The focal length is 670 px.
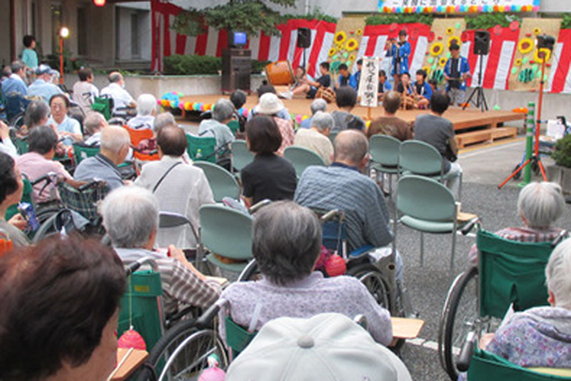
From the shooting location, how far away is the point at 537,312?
2167 millimetres

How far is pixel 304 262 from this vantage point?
2.27 meters

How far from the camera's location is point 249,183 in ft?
14.0

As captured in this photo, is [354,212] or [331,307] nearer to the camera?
[331,307]

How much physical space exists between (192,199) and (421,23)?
42.1 ft

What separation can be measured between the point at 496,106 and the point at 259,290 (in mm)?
13441

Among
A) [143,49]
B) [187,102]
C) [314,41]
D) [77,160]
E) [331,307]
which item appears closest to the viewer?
[331,307]

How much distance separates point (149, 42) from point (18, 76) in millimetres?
12646

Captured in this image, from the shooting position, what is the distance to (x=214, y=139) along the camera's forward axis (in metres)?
6.45

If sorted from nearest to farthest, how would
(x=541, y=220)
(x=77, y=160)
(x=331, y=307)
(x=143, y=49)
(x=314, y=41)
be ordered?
(x=331, y=307) → (x=541, y=220) → (x=77, y=160) → (x=314, y=41) → (x=143, y=49)

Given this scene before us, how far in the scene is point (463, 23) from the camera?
15097mm

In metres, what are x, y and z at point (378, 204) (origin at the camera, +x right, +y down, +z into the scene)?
(0.51, 0.08, 3.68)

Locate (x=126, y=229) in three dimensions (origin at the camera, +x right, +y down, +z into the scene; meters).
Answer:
(-0.64, 0.16, 2.81)

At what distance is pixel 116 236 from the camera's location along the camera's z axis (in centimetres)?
284

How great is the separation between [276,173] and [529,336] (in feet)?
7.71

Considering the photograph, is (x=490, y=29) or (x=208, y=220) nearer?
(x=208, y=220)

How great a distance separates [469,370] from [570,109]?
13.2 metres

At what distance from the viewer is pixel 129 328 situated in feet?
8.70

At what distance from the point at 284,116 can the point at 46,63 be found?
11.2 metres

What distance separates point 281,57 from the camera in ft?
60.2

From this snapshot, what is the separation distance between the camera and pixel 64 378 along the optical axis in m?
1.23

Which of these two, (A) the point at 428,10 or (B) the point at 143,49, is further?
(B) the point at 143,49

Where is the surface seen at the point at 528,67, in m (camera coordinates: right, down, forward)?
(5.28, -2.67, 14.19)
